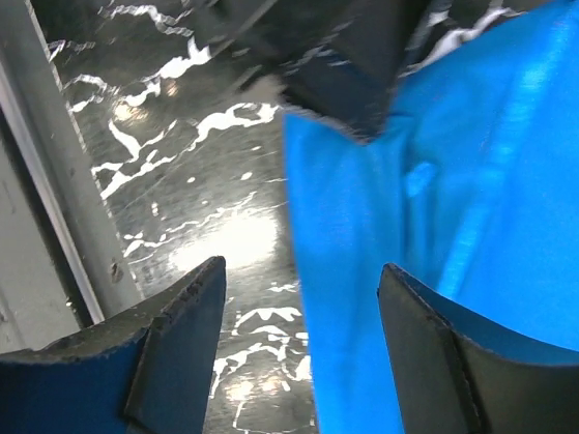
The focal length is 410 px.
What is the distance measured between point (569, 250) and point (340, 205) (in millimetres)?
114

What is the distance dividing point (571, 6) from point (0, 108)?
0.283 metres

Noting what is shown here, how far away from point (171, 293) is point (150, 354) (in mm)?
30

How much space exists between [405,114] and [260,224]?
9.1 cm

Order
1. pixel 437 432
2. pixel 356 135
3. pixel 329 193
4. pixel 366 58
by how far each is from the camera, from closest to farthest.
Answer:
pixel 437 432 → pixel 366 58 → pixel 356 135 → pixel 329 193

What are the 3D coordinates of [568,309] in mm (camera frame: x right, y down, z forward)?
(140, 46, 198)

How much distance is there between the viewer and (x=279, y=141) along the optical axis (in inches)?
8.09

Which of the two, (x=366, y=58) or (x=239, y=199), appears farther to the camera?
(x=239, y=199)

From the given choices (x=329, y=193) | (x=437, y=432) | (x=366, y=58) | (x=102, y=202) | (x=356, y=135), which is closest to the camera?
(x=437, y=432)

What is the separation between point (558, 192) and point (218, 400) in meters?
0.215

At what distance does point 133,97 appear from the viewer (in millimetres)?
212

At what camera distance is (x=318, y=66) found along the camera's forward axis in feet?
0.422

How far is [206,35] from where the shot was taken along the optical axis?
0.393 ft

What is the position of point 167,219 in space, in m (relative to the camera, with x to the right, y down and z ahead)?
(-0.066, 0.001, 0.222)

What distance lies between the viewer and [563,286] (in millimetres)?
196

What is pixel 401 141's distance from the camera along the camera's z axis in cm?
18.6

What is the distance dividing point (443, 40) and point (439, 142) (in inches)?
1.88

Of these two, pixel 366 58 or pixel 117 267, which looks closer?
pixel 366 58

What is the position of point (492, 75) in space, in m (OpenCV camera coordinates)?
(0.085, -0.059, 0.166)

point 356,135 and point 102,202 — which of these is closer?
point 356,135

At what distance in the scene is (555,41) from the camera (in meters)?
0.159

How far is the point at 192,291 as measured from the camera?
0.112 m

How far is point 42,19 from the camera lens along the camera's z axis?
0.693ft
